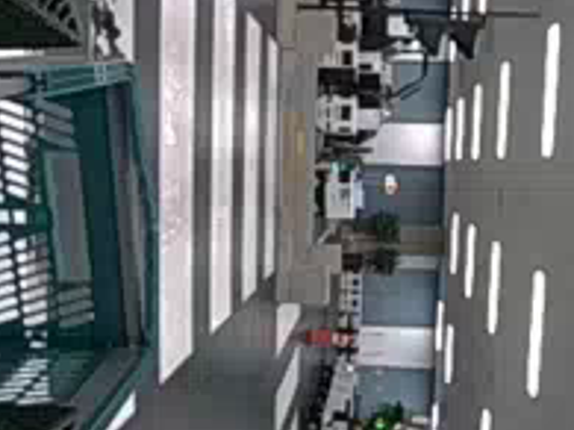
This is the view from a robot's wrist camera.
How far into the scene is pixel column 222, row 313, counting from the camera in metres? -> around 4.42 m
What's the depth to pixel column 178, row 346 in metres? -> around 3.46 m
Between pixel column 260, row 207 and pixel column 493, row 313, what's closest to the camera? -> pixel column 260, row 207
